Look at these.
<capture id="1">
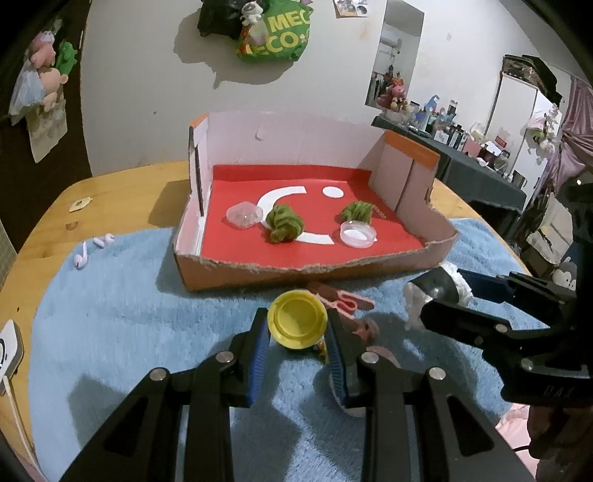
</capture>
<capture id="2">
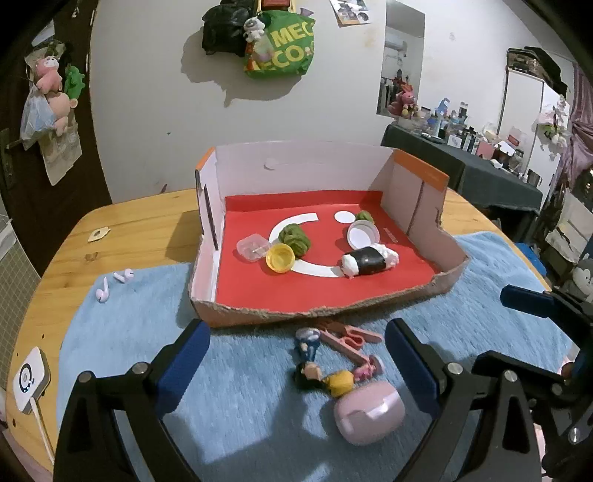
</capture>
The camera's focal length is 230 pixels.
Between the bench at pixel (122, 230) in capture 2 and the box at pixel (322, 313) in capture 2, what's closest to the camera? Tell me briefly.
Closer: the box
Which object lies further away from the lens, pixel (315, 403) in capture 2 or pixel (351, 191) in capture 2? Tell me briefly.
pixel (351, 191) in capture 2
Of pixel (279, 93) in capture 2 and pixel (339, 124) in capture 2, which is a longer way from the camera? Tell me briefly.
Looks like pixel (339, 124) in capture 2.
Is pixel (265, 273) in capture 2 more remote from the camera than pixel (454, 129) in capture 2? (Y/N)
N
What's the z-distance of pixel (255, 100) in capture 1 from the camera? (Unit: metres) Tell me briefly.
1.007 metres from the camera.
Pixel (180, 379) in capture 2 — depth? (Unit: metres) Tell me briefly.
0.072 metres from the camera.
